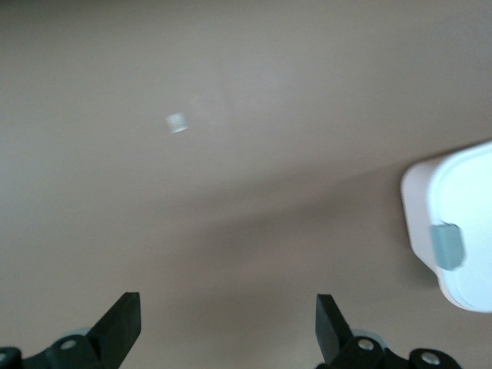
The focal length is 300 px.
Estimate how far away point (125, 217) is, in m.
0.535
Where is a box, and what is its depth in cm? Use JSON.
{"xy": [453, 231], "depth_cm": 39.2}
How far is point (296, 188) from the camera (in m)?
0.528
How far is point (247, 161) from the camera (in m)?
0.516
